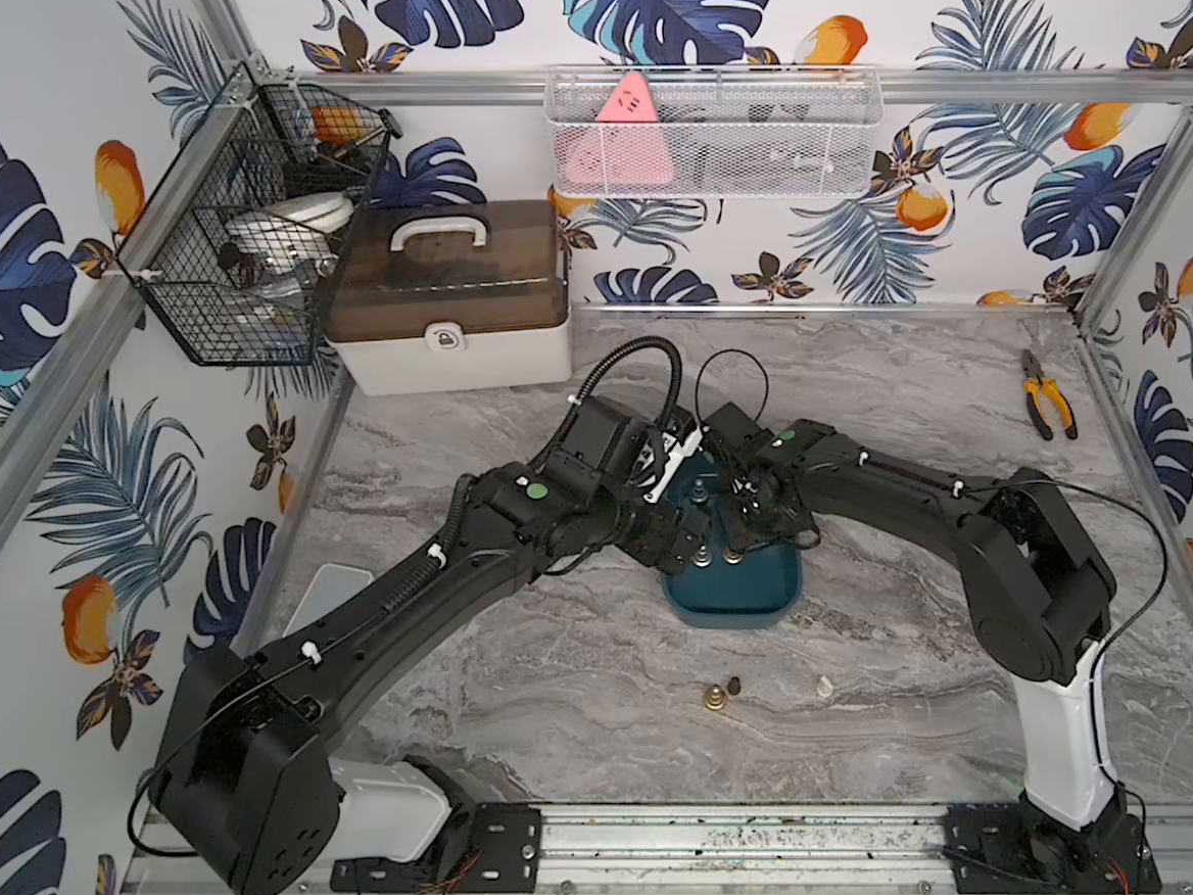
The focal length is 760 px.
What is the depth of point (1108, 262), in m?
1.174
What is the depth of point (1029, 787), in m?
0.664
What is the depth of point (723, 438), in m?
0.775
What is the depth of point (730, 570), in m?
0.943
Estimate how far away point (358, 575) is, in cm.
94.0
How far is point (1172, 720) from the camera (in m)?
0.845
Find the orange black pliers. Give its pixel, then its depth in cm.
(1039, 388), 113.5 cm
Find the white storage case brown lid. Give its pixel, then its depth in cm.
(442, 295), 104.1 cm
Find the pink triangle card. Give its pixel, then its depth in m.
(627, 131), 0.942 m
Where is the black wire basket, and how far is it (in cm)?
(235, 249), 85.3 cm
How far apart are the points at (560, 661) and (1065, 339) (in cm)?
90.9
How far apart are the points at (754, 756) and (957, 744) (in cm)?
22.3
